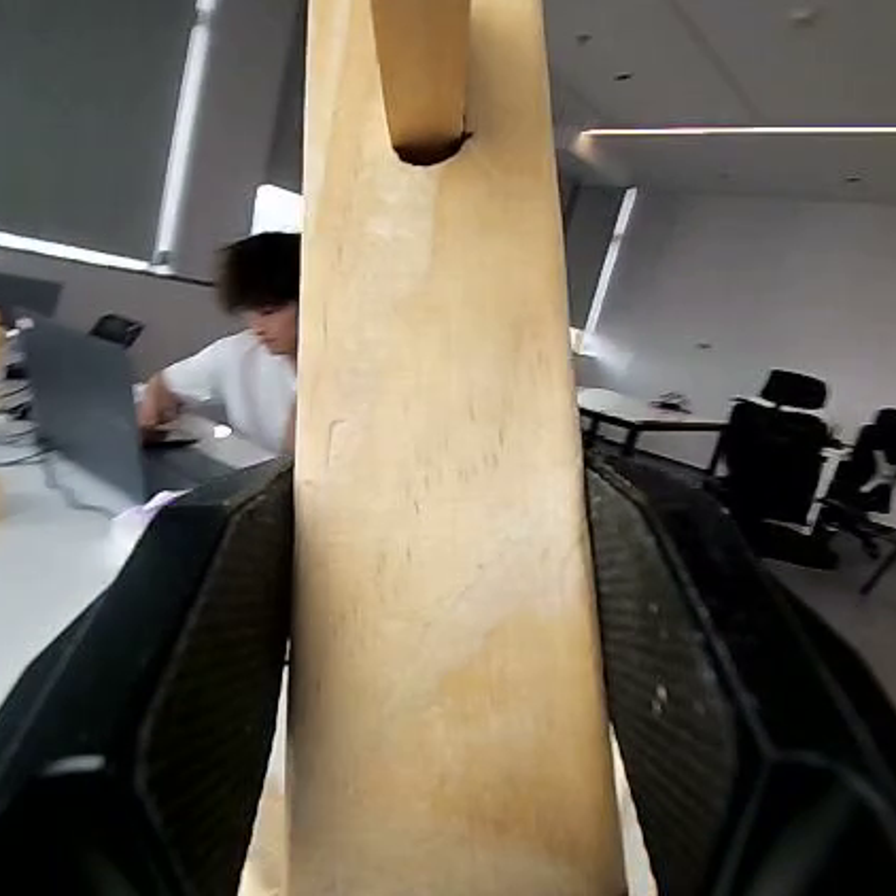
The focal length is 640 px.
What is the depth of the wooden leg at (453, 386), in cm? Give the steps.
Real span ≈ 3.8 cm
Endpoints: (300, 386), (572, 386)
Span in the image = 572 - 300 = 272 px
Depth = focal length × real span / span in the image = 640 × 3.8 / 272 = 8.9 cm
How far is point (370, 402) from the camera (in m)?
0.086
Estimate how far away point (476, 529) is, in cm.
8.2
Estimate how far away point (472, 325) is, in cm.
8.8
